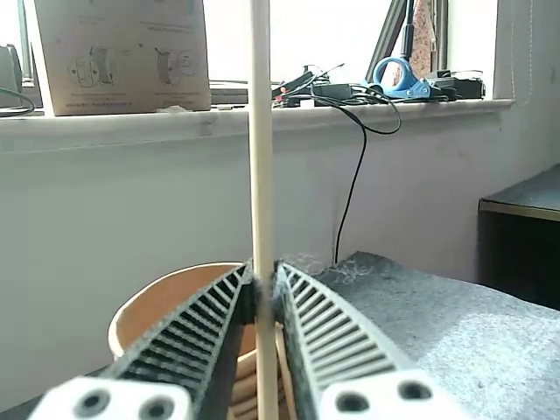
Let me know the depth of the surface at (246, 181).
Roughly 61.3 cm from the viewpoint.

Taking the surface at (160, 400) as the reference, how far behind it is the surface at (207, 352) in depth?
2.1 cm farther.

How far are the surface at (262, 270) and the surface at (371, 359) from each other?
Roughly 5.2 cm.

